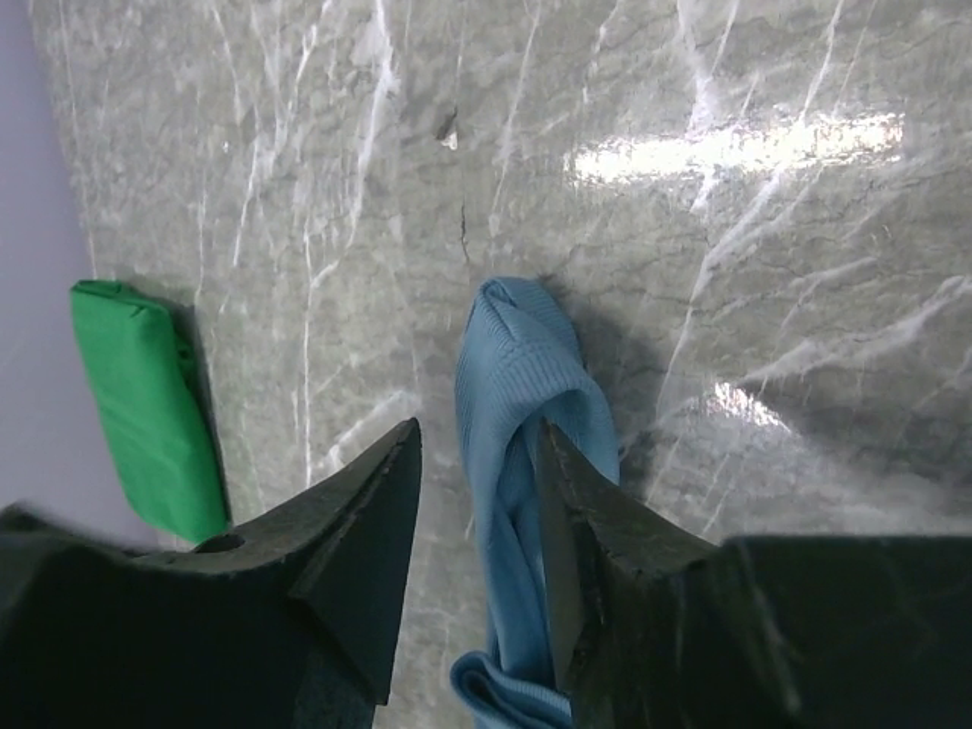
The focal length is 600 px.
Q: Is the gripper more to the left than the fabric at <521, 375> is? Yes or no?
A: yes
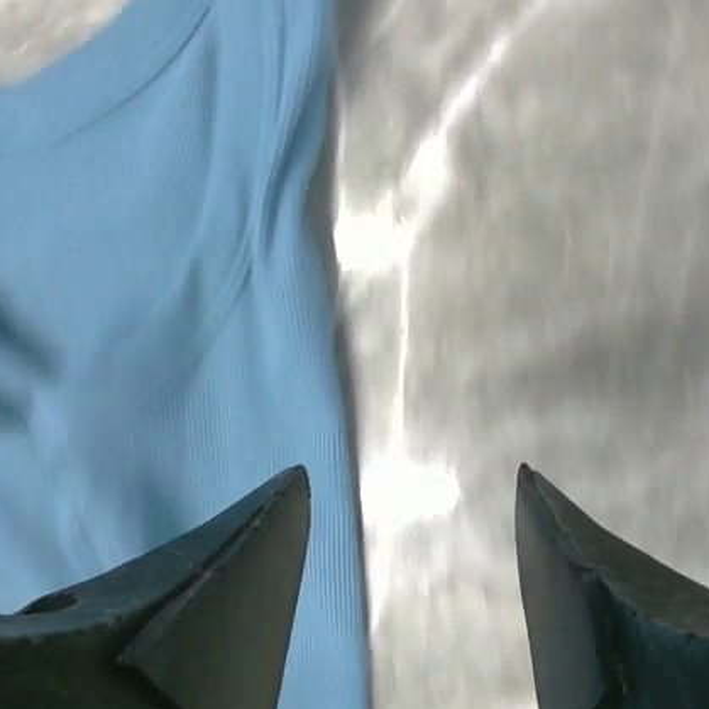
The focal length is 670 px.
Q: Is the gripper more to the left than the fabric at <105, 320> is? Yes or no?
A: no
